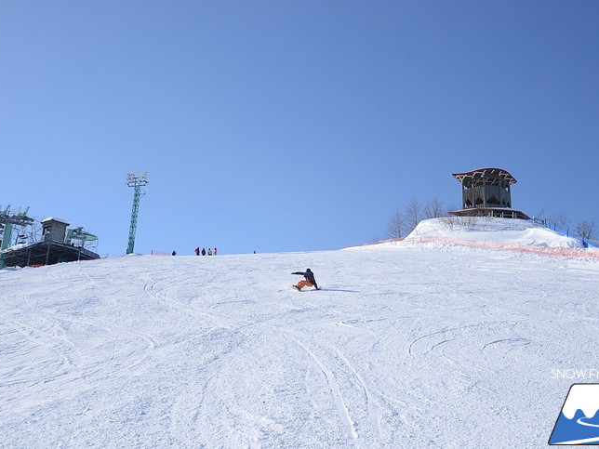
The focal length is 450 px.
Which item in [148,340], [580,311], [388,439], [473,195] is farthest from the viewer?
[473,195]

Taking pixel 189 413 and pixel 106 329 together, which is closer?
pixel 189 413

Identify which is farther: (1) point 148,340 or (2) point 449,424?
(1) point 148,340

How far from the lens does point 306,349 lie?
8.87 m

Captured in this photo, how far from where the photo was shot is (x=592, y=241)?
39.6m

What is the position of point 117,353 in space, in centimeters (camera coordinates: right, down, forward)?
(-351, 250, 874)

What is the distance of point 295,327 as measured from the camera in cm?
1072

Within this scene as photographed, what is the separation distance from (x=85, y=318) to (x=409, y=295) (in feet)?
32.7

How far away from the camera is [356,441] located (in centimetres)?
512

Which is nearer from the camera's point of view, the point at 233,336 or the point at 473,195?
the point at 233,336

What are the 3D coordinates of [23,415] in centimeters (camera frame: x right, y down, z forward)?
(-354, 245, 580)

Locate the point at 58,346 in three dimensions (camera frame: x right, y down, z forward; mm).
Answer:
(-5003, 2527, 9381)

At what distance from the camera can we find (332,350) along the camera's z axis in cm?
876

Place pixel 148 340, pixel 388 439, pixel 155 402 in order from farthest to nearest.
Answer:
1. pixel 148 340
2. pixel 155 402
3. pixel 388 439

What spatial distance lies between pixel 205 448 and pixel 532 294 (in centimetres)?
1395

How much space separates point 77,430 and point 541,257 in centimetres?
2750

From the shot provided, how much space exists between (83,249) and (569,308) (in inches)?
2050

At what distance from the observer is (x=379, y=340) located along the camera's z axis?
9553 mm

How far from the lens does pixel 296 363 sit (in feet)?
26.2

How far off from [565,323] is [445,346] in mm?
4224

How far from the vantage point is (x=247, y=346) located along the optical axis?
30.1 feet

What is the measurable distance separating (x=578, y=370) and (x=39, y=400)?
8461 mm

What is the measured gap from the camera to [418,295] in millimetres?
15275
